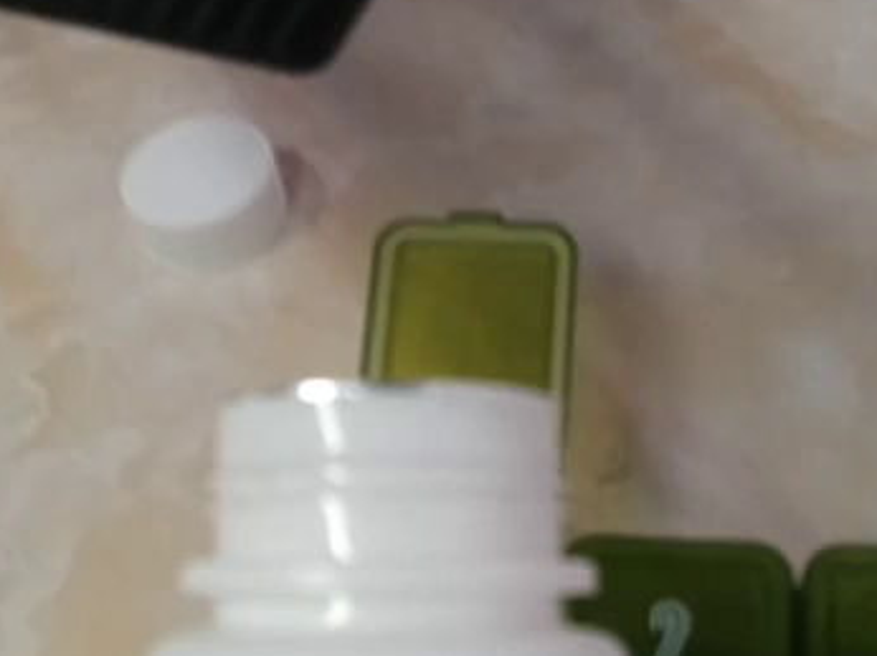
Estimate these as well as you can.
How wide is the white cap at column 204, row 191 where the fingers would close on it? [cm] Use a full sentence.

The estimated width of the white cap at column 204, row 191 is 2.7 cm.

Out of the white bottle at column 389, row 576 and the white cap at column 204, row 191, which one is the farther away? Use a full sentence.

Depth comparison of the white bottle at column 389, row 576 and the white cap at column 204, row 191: the farther is the white cap.

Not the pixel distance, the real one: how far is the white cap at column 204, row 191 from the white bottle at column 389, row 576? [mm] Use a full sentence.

The 3D distance between the white cap at column 204, row 191 and the white bottle at column 389, row 576 comes to 156 mm.

